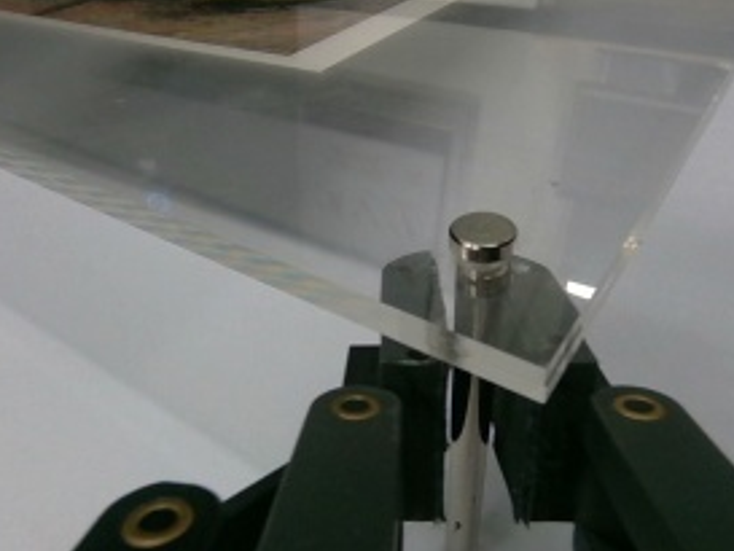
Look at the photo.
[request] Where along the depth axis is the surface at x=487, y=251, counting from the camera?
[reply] 7.2 centimeters
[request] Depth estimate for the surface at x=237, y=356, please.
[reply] 14.8 centimeters
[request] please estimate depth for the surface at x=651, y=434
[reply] 6.1 centimeters
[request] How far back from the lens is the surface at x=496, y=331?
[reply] 7.1 centimeters
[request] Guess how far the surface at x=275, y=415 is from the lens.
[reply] 13.4 centimeters
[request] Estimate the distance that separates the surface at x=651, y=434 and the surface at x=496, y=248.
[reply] 2.8 centimeters
